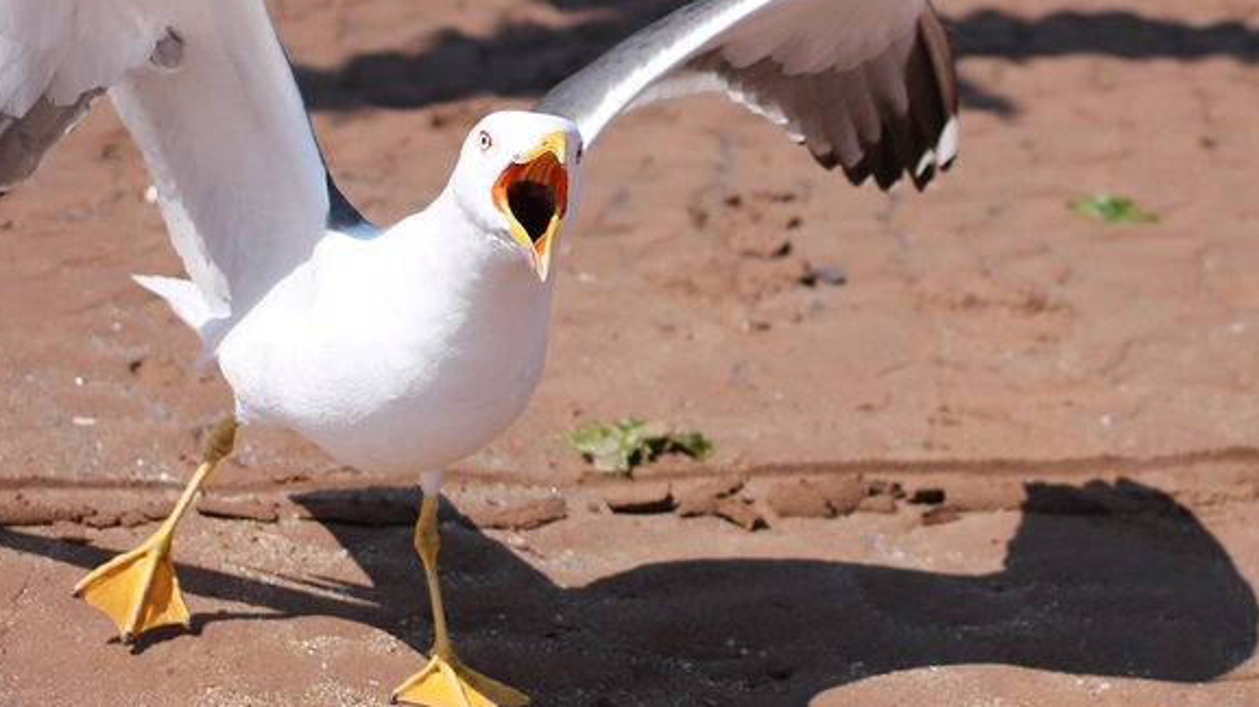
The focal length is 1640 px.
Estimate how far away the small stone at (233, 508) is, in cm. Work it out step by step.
Endpoints: (195, 504), (278, 512)
Actual size ≈ 23.1 cm
Size in the image = √((278 - 195)² + (512 - 504)²) = 83 px
Distance from the camera = focal length · actual size / size in the image = 1640 · 23.1 / 83 = 456.4 cm
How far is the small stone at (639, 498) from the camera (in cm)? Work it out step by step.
Endpoints: (606, 503), (673, 496)
Actual size ≈ 19.9 cm
Size in the image = √((673 - 606)² + (503 - 496)²) = 67 px
Distance from the camera = focal length · actual size / size in the image = 1640 · 19.9 / 67 = 487.1 cm
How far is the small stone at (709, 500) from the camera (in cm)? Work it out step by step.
Endpoints: (675, 510), (743, 486)
Actual size ≈ 21.3 cm
Size in the image = √((743 - 675)² + (510 - 486)²) = 72 px
Distance from the camera = focal length · actual size / size in the image = 1640 · 21.3 / 72 = 485.2 cm
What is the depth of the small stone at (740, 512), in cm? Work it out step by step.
Endpoints: (716, 501), (768, 526)
Actual size ≈ 16.8 cm
Size in the image = √((768 - 716)² + (526 - 501)²) = 58 px
Distance from the camera = focal length · actual size / size in the image = 1640 · 16.8 / 58 = 475.0 cm
